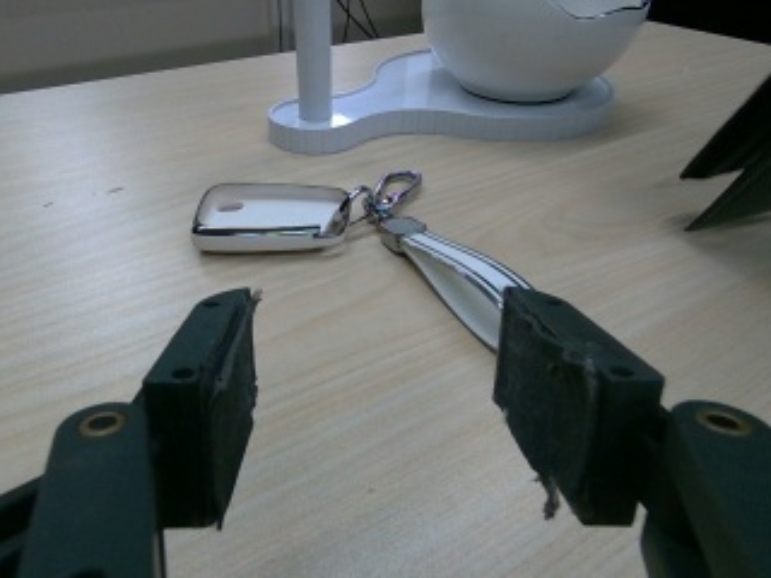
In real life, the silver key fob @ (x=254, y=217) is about 6 centimetres long.
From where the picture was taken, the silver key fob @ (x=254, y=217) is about 22 centimetres away.
